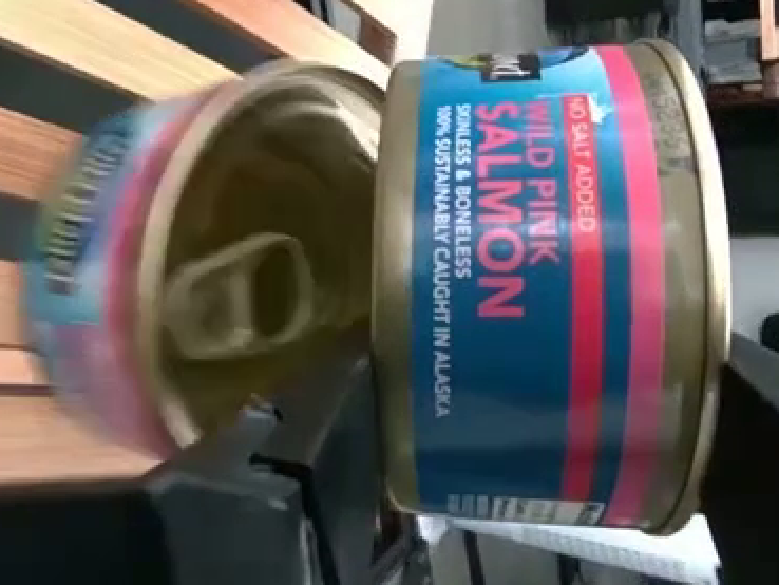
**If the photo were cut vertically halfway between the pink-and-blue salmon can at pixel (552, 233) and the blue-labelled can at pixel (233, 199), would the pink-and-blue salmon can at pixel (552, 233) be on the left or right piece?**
right

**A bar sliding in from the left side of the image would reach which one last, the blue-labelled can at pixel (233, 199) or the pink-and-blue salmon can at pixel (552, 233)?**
the pink-and-blue salmon can

